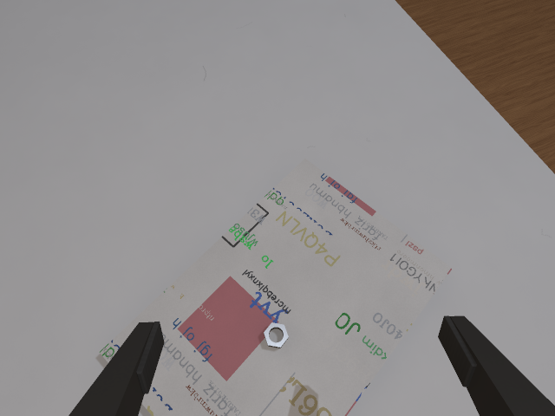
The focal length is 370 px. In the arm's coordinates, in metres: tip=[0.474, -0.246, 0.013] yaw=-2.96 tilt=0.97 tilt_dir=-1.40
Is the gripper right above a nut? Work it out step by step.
Nut: pixel (279, 328)
Going straight down, the gripper lands at: (290, 351)
Error right in the image: about -0.006 m
Error up in the image: about 0.012 m
Image right, in the arm's axes = (cos(yaw), sin(yaw)) = (cos(-2.96), sin(-2.96)) = (-0.984, -0.181)
Image up, in the arm's axes = (-sin(yaw), cos(yaw)) = (0.181, -0.984)
Move = error right * image right + error up * image up = -0.006 * (-0.984, -0.181) + 0.012 * (0.181, -0.984) = (0.008, -0.011) m
Goal = tip + move = (0.474, -0.246) + (0.008, -0.011) = (0.482, -0.257) m
Length of the move = sqrt(0.008^2 + (-0.011)^2) = 0.014 m
Lined up (within 0.02 m)? 0.014 < 0.02, so yes
